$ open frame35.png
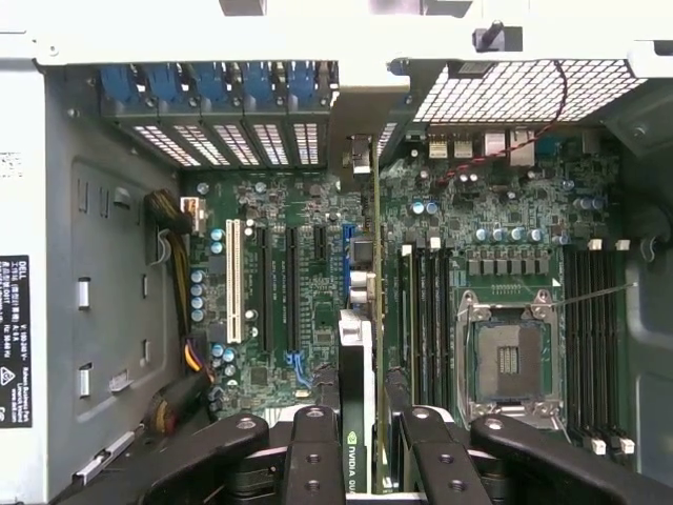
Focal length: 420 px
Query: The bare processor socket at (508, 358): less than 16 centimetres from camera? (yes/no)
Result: No
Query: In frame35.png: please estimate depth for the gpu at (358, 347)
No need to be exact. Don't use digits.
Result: Thirteen centimetres
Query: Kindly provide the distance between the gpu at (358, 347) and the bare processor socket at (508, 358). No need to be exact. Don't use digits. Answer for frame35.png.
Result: Twenty-one centimetres
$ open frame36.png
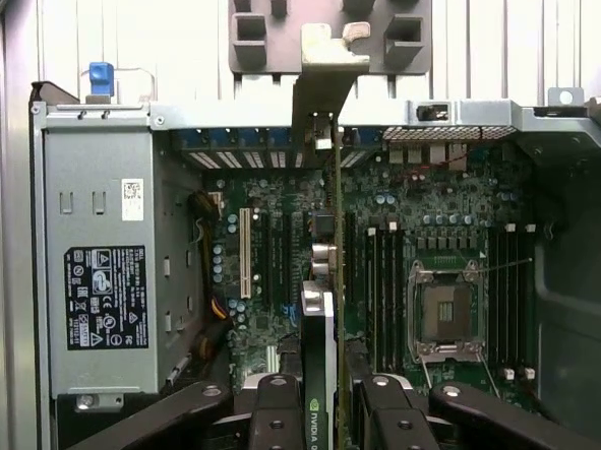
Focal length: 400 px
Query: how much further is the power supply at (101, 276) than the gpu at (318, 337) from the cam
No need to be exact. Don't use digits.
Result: Eleven centimetres
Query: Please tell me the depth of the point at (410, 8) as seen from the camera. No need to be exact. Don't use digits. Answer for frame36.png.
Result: Forty-one centimetres
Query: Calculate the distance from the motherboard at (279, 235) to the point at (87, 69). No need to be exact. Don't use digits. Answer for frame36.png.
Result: Twenty-six centimetres
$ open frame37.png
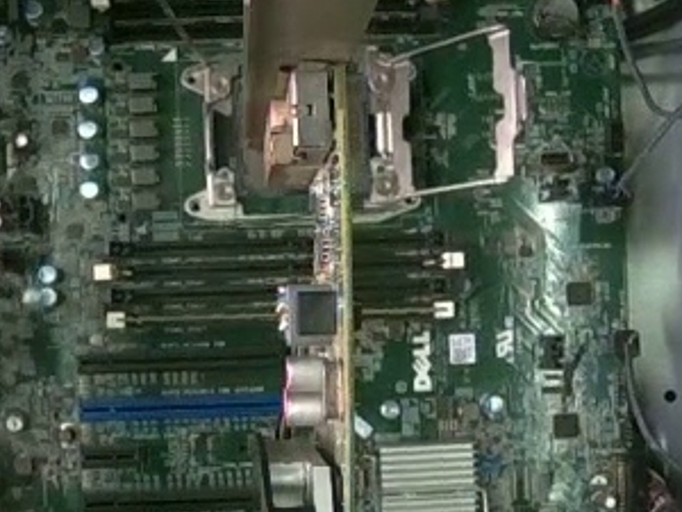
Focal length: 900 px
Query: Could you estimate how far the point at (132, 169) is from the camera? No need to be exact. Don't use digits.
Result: Thirty-nine centimetres
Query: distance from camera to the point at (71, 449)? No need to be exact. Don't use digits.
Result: Thirty-eight centimetres
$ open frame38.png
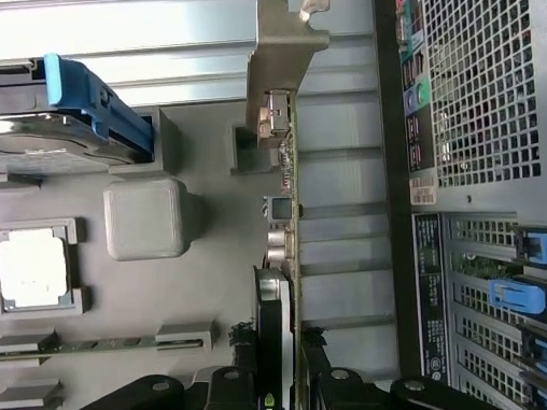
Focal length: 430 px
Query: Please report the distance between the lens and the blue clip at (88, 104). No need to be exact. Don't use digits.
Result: Fourteen centimetres
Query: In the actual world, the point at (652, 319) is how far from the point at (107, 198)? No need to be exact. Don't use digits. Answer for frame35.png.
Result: Thirty-five centimetres
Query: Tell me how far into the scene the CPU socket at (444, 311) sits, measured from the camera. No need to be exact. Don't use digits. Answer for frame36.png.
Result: Thirty-nine centimetres
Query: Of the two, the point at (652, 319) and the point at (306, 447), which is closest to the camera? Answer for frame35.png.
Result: The point at (306, 447)
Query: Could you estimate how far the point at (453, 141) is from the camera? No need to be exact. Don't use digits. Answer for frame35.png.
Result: Twenty-nine centimetres
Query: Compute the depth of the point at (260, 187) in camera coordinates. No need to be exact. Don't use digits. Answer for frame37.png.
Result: Thirty-nine centimetres
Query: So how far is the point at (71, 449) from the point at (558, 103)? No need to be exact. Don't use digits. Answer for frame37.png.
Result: Twenty-six centimetres
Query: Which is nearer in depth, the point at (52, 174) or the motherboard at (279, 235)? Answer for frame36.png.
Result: The point at (52, 174)
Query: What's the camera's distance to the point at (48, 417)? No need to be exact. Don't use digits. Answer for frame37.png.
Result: Thirty-eight centimetres
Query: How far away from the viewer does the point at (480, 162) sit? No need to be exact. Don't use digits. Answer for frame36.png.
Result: Forty centimetres
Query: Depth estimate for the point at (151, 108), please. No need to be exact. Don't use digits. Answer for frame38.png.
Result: Twenty-five centimetres
